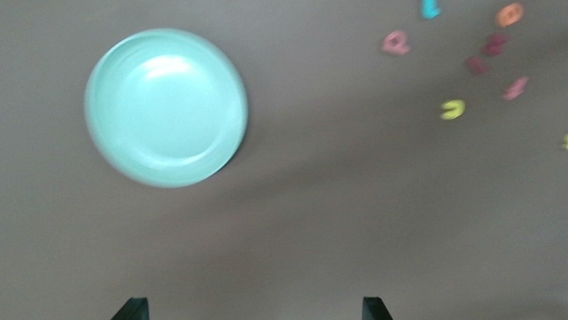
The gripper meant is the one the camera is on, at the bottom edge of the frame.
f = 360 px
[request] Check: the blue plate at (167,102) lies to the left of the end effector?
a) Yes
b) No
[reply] a
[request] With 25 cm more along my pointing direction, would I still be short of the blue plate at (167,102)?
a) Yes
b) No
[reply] a
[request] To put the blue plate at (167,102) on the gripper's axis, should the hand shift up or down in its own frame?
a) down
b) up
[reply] b
